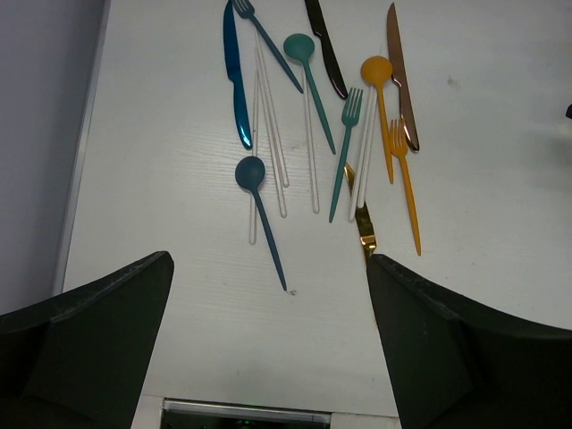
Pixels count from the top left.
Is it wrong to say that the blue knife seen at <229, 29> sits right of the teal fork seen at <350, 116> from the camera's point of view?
Yes
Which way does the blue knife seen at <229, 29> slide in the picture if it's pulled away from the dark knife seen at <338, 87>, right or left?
Left
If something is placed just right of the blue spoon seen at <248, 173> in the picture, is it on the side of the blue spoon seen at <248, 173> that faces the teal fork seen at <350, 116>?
Yes
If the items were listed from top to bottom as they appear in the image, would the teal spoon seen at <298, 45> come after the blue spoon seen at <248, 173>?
No
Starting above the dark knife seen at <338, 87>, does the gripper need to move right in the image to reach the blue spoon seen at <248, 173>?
No
